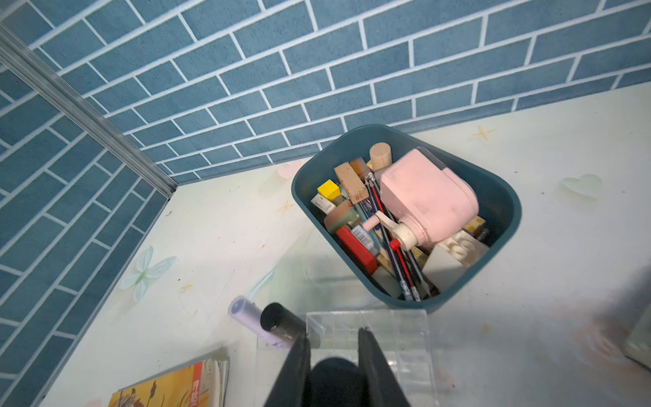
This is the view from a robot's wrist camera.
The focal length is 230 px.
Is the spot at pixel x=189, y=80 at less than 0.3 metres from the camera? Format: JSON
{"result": false}

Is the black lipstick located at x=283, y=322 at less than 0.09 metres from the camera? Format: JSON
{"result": false}

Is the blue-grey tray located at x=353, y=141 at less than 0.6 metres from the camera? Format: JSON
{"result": true}

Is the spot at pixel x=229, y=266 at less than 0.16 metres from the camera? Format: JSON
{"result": false}

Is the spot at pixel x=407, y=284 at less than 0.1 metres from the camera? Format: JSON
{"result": false}

